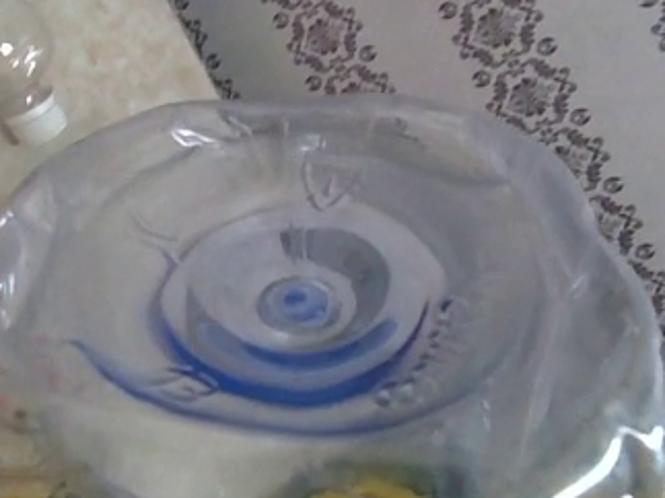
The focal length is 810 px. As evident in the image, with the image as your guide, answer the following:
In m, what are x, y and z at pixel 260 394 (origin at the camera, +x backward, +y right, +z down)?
(-0.073, -0.006, 0.013)

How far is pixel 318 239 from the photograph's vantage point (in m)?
0.09

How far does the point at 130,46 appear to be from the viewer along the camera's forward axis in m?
0.57

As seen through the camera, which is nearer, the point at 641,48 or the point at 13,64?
the point at 13,64

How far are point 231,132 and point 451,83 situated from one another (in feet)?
1.88

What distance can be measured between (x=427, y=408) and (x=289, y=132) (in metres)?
0.04

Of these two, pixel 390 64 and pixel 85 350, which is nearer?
pixel 85 350

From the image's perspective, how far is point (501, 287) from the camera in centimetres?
8.3

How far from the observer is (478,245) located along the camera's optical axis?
0.285 feet

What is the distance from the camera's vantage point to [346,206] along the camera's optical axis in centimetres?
9.0

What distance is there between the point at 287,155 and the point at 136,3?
54.9 cm

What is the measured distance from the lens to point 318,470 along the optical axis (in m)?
0.07

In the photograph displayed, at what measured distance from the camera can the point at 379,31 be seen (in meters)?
0.66

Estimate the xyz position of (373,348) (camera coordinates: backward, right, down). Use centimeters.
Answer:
(-7.8, 0.4, 0.9)

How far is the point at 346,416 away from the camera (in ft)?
0.23

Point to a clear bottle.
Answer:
[303, 332]

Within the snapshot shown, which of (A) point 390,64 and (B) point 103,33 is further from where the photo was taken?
(A) point 390,64

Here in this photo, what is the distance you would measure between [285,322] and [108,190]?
0.091ft
